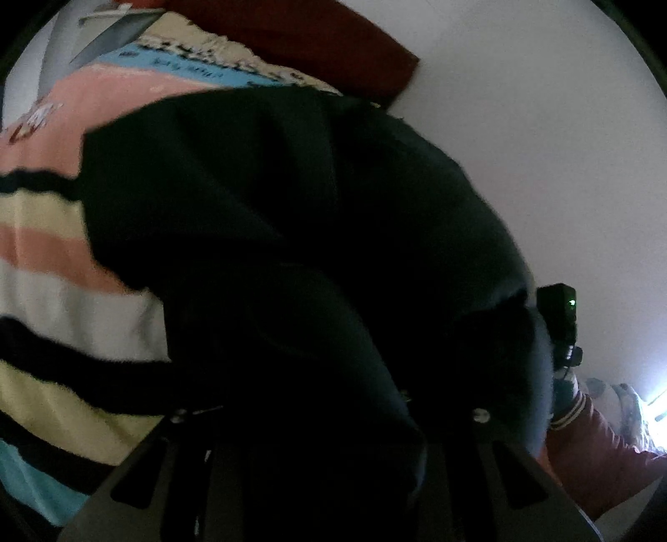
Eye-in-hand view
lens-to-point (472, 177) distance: 985 millimeters
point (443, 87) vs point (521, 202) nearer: point (521, 202)
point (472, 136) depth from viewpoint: 962 millimeters
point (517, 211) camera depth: 821 millimeters
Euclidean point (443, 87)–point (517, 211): 871 millimeters
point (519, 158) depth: 784 millimeters
